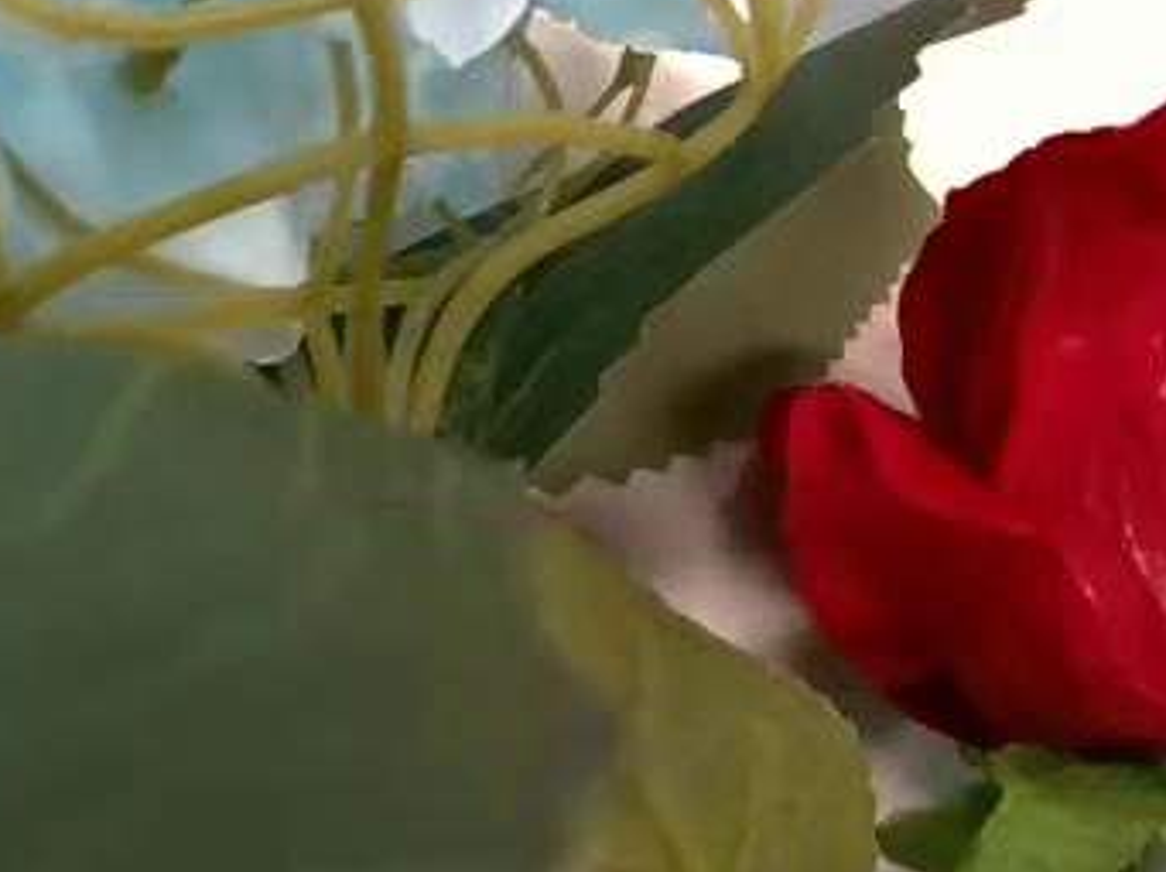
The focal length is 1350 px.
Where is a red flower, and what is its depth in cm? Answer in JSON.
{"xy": [1085, 487], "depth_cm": 10.4}
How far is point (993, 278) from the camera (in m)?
0.117
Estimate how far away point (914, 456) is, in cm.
11.2
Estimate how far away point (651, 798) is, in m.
0.116
